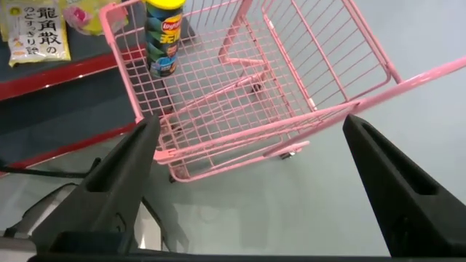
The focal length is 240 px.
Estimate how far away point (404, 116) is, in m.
1.417
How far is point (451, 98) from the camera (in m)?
1.518
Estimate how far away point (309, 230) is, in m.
1.125
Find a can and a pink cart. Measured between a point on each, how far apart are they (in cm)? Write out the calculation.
Can: at (164, 58), depth ~ 47.0 cm
Pink cart: at (261, 86), depth ~ 118.8 cm
Offset in the image plane ~ 28.9 cm
Depth offset = 118.8 - 47.0 = 71.8 cm
Total distance = sqrt(offset in the image plane**2 + depth offset**2) = sqrt(28.9**2 + 71.8**2) = 77.4 cm
